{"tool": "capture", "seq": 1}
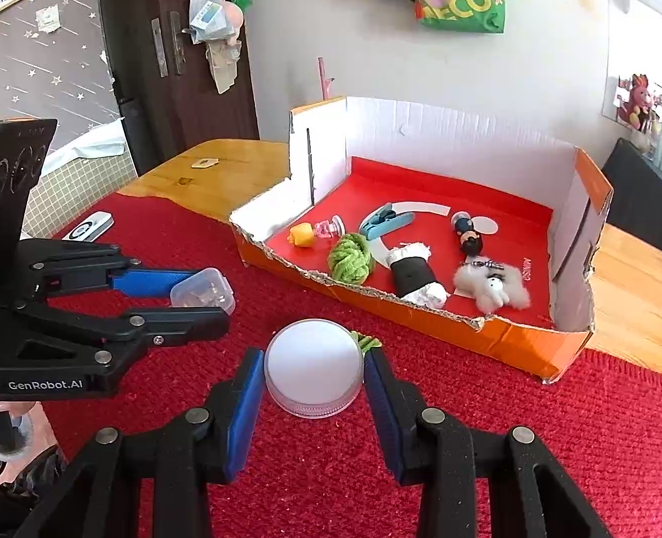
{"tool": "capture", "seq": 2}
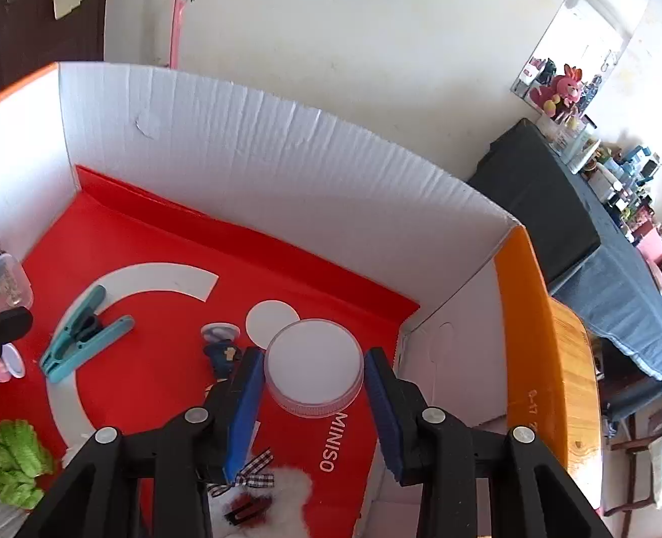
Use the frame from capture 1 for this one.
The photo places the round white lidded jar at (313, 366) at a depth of 11 cm.
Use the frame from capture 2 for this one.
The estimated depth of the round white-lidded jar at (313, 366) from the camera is 11 cm.
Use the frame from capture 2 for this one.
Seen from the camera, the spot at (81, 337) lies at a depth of 12 cm.
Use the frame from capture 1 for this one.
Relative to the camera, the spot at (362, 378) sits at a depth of 11 cm.
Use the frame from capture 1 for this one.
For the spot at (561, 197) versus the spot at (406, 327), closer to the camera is the spot at (406, 327).
